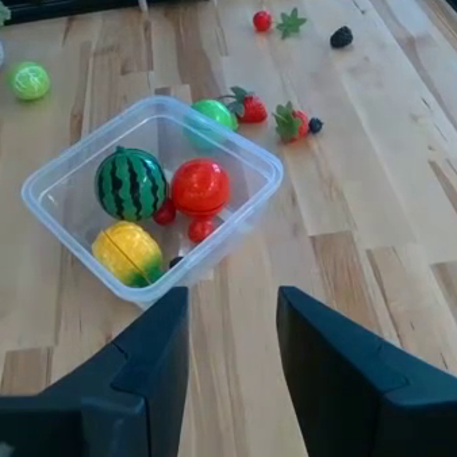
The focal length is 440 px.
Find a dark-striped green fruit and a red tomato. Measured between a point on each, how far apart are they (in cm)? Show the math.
Dark-striped green fruit: at (130, 176), depth ≈ 36.9 cm
Red tomato: at (262, 20), depth ≈ 58.8 cm
Offset in the image plane ≈ 27.8 cm
Depth offset = 58.8 − 36.9 = 21.9 cm
Total distance = √(offset in the image plane² + depth offset²) = √(27.8² + 21.9²) = 35.4 cm
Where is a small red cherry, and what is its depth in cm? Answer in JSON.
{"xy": [199, 223], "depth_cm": 38.8}
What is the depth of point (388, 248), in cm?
36.9
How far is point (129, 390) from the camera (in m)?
0.059
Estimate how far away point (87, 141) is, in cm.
39.1
